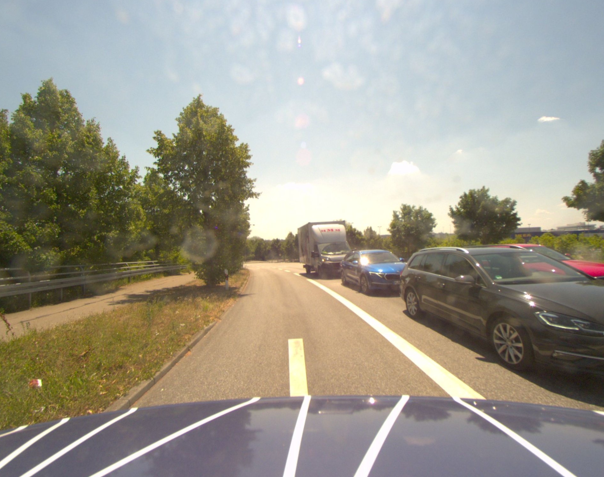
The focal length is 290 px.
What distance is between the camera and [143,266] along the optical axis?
1793cm

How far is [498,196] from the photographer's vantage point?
104 feet

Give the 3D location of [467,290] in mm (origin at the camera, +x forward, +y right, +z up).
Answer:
(3961, 2318, -730)

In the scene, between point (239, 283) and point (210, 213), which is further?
point (239, 283)

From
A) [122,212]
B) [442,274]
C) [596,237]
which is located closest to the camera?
[442,274]

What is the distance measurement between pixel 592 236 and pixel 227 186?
159 ft

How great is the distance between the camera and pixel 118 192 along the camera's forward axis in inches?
526

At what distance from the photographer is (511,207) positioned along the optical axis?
3215 centimetres

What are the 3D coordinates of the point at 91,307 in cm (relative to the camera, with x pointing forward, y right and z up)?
(914, -659, -219)

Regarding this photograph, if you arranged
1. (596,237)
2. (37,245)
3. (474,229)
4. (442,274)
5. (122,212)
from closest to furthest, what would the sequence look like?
(442,274) < (37,245) < (122,212) < (474,229) < (596,237)

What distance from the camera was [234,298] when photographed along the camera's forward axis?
10498 mm

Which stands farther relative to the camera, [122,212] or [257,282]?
[257,282]

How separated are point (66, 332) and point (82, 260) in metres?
8.71

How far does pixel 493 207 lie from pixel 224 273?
106 feet

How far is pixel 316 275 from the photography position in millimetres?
19463

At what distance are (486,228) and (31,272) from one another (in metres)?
37.5

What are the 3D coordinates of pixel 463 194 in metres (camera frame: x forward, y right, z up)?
(34.00, 19.21, 5.08)

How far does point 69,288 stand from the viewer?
33.9 ft

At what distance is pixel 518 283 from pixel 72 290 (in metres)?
13.4

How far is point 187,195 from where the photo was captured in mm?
11805

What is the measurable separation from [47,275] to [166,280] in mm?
7872

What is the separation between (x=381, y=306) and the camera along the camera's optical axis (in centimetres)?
800

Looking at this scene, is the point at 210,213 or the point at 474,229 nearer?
the point at 210,213
